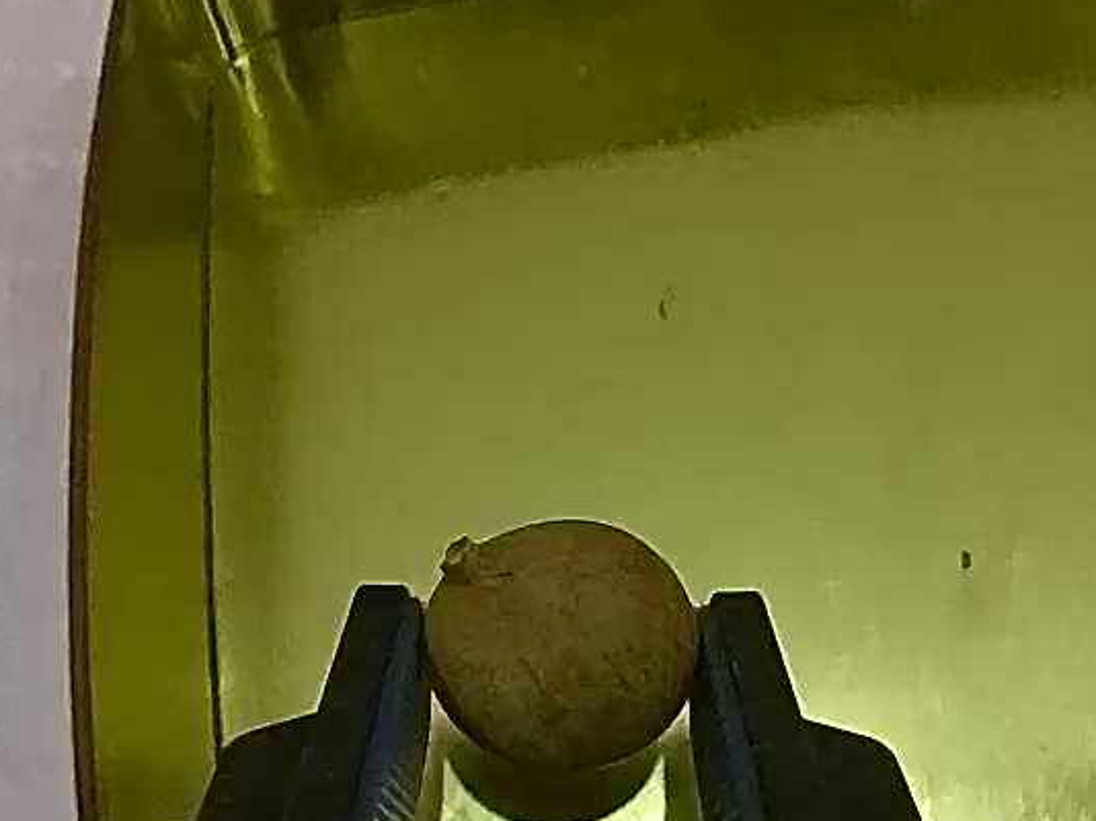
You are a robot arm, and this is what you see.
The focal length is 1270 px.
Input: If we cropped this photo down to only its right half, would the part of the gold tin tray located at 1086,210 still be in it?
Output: yes
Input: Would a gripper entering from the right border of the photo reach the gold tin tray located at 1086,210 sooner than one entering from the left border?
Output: yes
